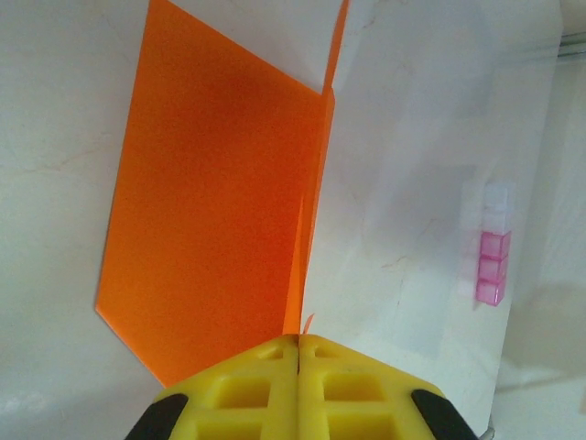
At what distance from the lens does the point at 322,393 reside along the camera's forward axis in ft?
0.210

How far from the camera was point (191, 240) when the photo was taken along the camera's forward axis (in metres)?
0.128

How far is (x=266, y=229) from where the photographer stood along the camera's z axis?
6.01 inches

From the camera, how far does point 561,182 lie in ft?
2.141

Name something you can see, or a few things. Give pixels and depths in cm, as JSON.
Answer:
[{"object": "pink block", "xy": [492, 266], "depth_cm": 41.0}]

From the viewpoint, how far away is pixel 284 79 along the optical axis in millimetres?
152

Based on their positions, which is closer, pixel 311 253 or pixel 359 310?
pixel 311 253

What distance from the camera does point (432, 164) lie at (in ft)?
0.925

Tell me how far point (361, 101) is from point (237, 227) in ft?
0.353

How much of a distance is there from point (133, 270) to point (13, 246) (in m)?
0.032

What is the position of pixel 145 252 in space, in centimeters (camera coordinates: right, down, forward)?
(-4.8, 1.1, 11.7)

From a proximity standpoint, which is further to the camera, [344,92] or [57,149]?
[344,92]

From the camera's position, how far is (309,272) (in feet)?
0.604

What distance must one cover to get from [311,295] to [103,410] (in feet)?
0.341

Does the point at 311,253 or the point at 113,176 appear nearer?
the point at 113,176

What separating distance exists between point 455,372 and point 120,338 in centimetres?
39.9

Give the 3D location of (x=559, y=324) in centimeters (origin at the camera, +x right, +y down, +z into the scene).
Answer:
(46.0, 18.2, 61.4)

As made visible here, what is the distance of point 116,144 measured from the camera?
10.8cm
